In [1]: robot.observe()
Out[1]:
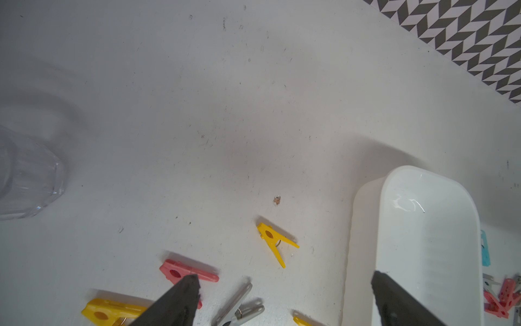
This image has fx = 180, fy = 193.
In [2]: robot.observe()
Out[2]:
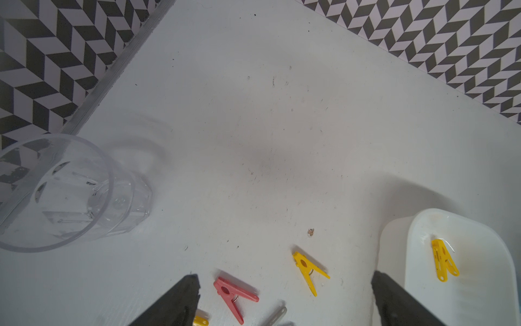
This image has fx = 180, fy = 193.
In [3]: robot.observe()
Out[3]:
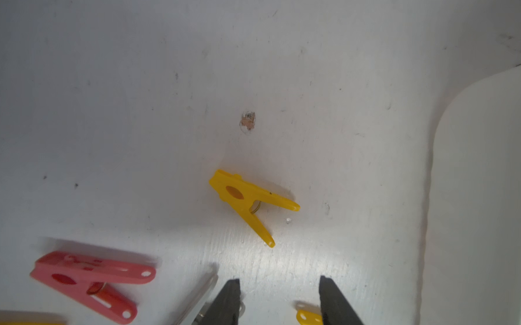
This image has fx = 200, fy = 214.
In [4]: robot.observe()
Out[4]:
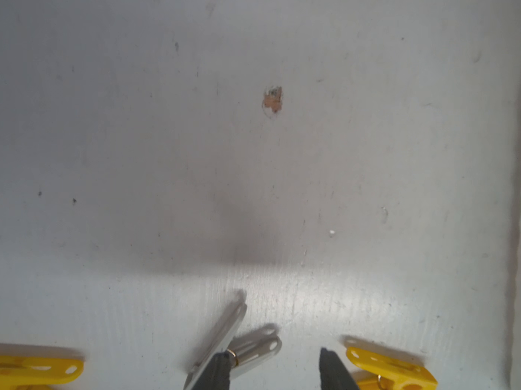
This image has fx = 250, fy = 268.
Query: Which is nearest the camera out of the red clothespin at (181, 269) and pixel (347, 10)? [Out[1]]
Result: red clothespin at (181, 269)
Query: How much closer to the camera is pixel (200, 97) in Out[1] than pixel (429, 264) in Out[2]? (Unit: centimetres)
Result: 5.2
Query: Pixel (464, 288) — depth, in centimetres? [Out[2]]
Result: 27.8
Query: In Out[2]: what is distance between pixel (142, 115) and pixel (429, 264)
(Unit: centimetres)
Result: 47.9
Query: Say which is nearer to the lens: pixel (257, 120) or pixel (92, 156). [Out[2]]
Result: pixel (92, 156)
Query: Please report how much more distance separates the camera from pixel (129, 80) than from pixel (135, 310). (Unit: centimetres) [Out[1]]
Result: 3.6
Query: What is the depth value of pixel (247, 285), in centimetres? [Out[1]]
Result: 20.9
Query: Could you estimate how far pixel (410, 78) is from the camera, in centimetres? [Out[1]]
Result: 35.9
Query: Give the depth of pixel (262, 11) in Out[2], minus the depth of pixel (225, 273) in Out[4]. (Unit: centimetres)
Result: 22.4
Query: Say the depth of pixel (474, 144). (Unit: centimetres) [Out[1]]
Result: 38.5
